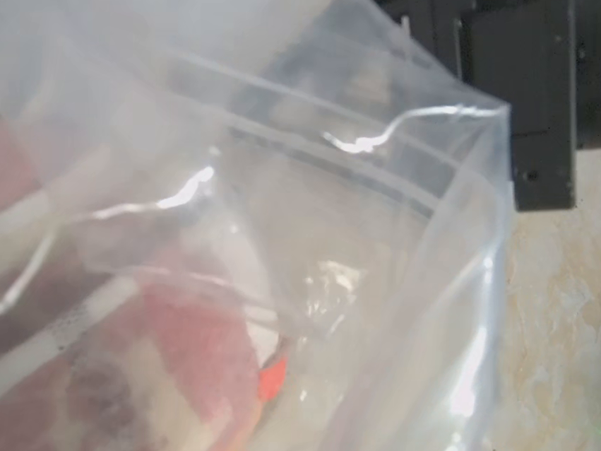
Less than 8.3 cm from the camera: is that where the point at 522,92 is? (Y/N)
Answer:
N
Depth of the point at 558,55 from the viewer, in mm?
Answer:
Its depth is about 112 mm.
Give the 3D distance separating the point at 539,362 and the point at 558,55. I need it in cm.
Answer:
Just about 32.1 cm.
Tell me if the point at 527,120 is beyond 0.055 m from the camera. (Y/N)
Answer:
Y
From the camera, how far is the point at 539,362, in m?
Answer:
Its depth is about 0.376 m.
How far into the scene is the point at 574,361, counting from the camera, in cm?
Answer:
Estimated at 39.6 cm.
